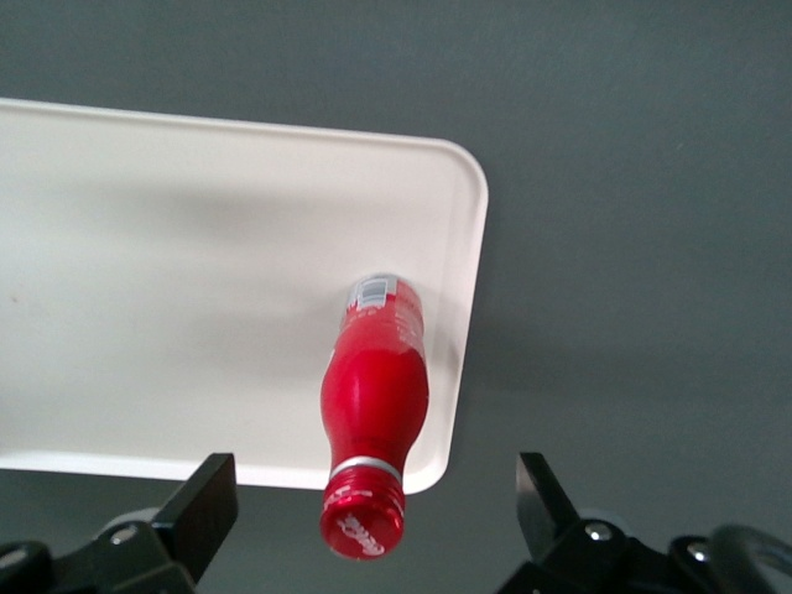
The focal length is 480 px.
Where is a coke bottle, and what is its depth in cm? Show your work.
Pixel: (374, 397)
Edges: (322, 416), (424, 417)
Apparent size = sqrt((424 - 322)^2 + (417 - 416)^2) = 102 px
True size: about 4.3 cm
Distance from the camera = focal length * true size / apparent size = 480 * 4.3 / 102 = 20.2 cm
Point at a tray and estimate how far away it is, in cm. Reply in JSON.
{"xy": [173, 309], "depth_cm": 32.9}
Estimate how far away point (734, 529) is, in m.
0.42
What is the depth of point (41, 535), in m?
0.40
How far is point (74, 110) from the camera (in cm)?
28.1
